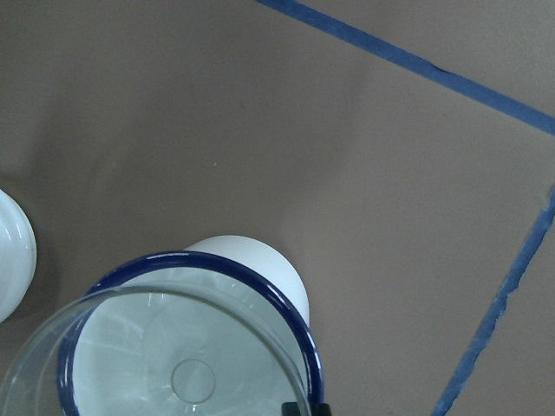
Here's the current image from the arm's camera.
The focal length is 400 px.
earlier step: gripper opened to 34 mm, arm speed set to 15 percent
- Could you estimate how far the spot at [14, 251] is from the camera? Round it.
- 26 centimetres
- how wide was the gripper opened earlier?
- 34 mm
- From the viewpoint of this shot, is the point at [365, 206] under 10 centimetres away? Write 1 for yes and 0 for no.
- 0
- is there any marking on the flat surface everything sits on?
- yes, there are strips of blue tape stuck on it.
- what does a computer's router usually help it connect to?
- the internet or a local network
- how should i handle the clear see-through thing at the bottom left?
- hold it gently and don't squeeze too hard, in case it's breakable.
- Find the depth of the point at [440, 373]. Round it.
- 25 centimetres
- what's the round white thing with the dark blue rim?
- it looks like a white dish or cup with a blue edge.
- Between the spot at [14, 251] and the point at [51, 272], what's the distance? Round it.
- 3 centimetres
